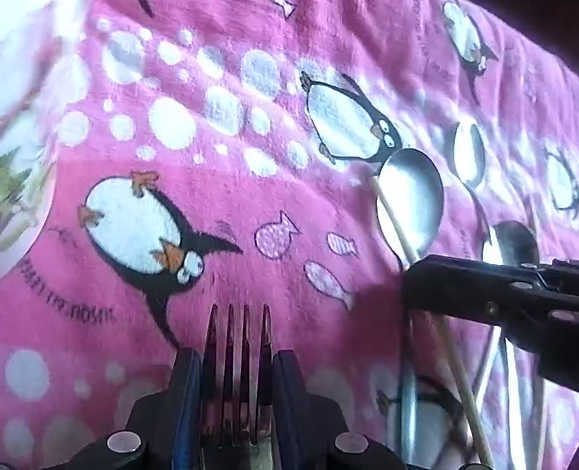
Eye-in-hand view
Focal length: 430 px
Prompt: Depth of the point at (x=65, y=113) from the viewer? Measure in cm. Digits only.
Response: 14.4

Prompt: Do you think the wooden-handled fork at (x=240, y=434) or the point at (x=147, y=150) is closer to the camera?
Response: wooden-handled fork at (x=240, y=434)

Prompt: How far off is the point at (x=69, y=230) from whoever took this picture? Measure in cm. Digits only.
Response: 12.5

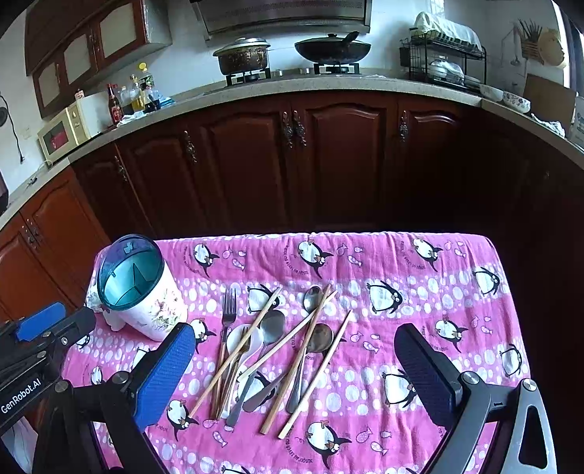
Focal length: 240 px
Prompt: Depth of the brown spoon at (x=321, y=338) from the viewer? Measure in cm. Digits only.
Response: 31.2

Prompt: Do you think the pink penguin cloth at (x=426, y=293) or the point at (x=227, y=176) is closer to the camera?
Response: pink penguin cloth at (x=426, y=293)

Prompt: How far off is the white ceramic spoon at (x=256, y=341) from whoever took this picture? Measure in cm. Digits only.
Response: 32.1

